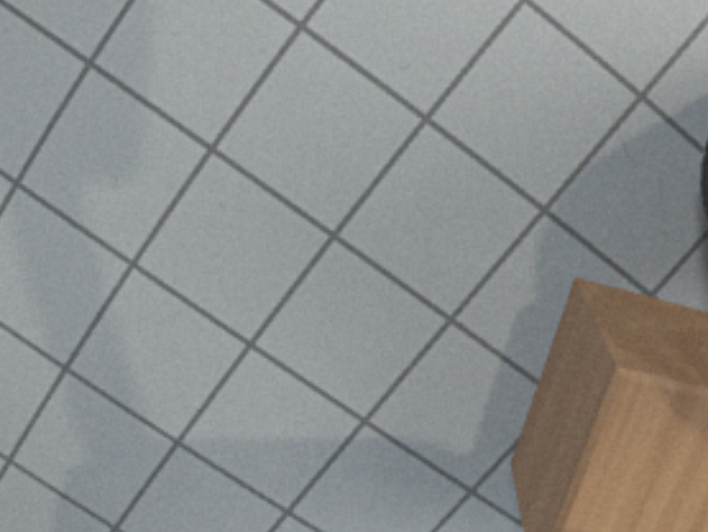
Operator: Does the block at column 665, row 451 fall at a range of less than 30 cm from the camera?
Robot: yes
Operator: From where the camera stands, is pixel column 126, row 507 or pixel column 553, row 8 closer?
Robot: Of pixel column 126, row 507 and pixel column 553, row 8, the lower depth value goes to pixel column 553, row 8.
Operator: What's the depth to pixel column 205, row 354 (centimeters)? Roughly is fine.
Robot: Pixel column 205, row 354 has a depth from the camera of 22 cm.
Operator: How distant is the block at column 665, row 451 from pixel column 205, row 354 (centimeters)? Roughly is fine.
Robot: From pixel column 205, row 354 to the block at column 665, row 451 it is 10 cm.
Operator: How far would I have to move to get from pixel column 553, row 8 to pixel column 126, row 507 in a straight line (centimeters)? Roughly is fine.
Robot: The distance separating pixel column 553, row 8 and pixel column 126, row 507 is roughly 15 cm.
